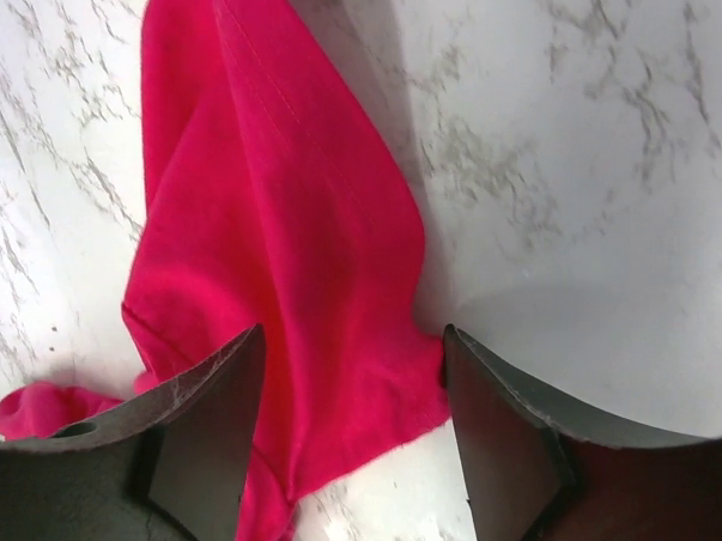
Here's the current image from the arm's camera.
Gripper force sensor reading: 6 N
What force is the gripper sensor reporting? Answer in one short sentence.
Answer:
The gripper sensor is reporting a force of 6 N.
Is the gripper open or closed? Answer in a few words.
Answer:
It is open
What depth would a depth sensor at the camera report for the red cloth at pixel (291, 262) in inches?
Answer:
roughly 6.1 inches
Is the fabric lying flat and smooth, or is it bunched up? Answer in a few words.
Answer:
Bunched up with folds
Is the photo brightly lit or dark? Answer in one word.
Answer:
Bright
